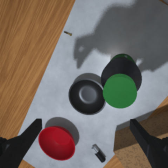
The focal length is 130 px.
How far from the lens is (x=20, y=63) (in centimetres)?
32.2

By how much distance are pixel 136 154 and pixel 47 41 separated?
284mm

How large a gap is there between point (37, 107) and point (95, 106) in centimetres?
15.5

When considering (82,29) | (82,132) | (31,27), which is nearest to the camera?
(82,29)

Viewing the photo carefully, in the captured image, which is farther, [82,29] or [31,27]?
[31,27]

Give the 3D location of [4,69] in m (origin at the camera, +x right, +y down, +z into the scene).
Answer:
(-0.196, -0.035, 0.341)

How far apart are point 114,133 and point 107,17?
249 mm

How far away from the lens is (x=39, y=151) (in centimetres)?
39.1

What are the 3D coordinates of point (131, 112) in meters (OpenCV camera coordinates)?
(0.102, 0.061, 0.278)

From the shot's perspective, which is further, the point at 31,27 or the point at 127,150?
the point at 31,27

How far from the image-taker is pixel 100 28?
0.248 meters

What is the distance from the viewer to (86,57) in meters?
0.272

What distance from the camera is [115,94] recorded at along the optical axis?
11.6cm

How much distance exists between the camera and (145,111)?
0.880 feet

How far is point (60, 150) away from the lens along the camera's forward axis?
350 millimetres

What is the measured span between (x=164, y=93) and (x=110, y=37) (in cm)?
15.2

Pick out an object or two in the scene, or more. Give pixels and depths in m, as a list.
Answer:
- bottle [121,84]: 0.112 m
- bowl [86,96]: 0.293 m
- box [158,129]: 0.223 m
- bolt [67,33]: 0.265 m
- plug [98,154]: 0.318 m

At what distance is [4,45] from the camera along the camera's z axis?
0.320 metres
